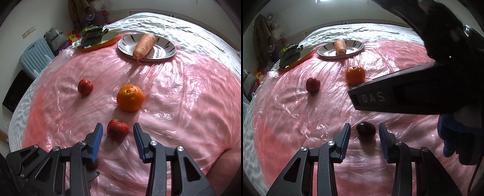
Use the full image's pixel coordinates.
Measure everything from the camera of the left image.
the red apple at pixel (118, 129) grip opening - 3.1 cm
